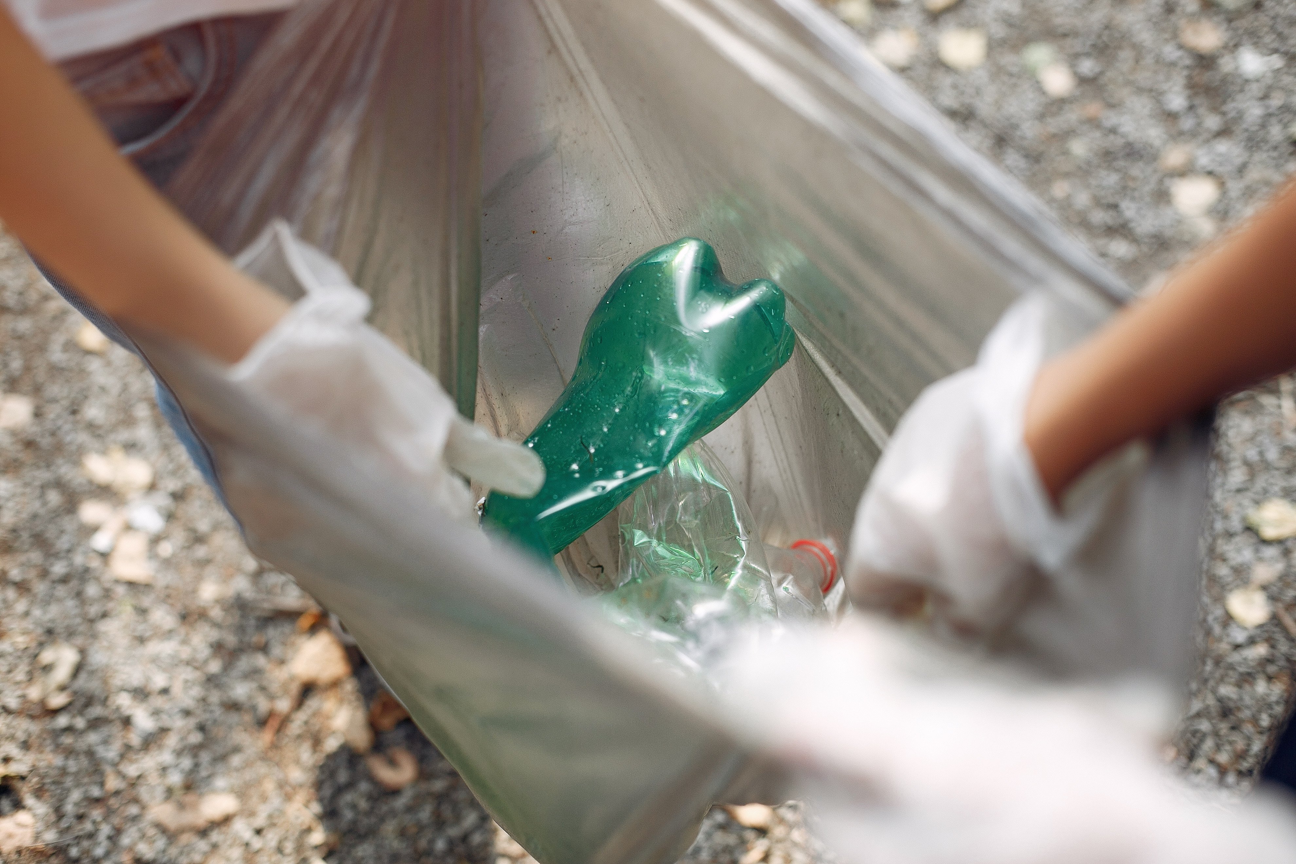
Determine the physical width of the green plastic bottle near (x=647, y=387). Round it.
Answer:
about 8 cm
Estimate depth: the transparent plastic bottle near (x=707, y=564). Round it.
Answer:
about 63 cm
